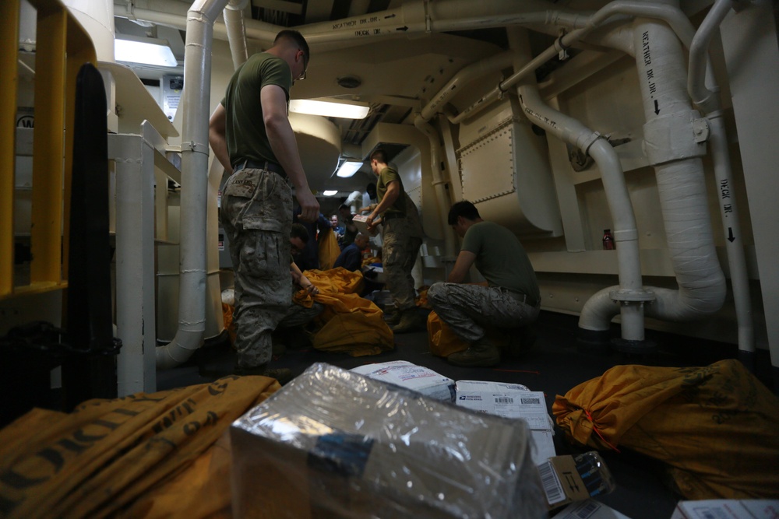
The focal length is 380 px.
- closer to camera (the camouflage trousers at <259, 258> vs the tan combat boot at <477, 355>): the camouflage trousers
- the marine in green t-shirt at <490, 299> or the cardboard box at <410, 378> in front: the cardboard box
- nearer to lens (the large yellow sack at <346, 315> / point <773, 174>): point <773, 174>
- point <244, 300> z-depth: 161 cm
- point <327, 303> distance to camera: 240 cm
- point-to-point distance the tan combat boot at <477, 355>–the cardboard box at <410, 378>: 93 cm
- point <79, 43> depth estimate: 117 cm
